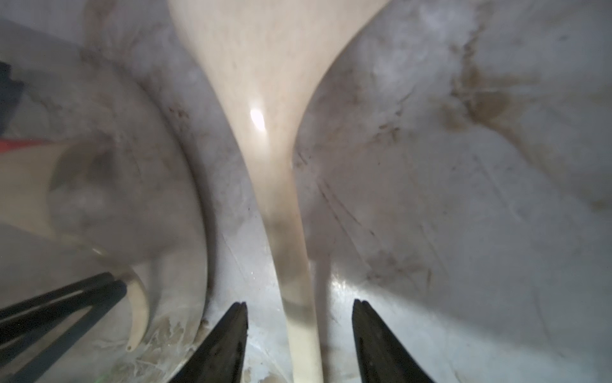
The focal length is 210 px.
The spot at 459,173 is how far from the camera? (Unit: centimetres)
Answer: The depth is 9 centimetres.
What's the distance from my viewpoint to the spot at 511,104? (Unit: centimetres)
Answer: 8 centimetres.
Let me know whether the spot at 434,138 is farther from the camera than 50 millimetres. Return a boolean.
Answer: true
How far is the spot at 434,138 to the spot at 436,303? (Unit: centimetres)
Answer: Looks like 7 centimetres.
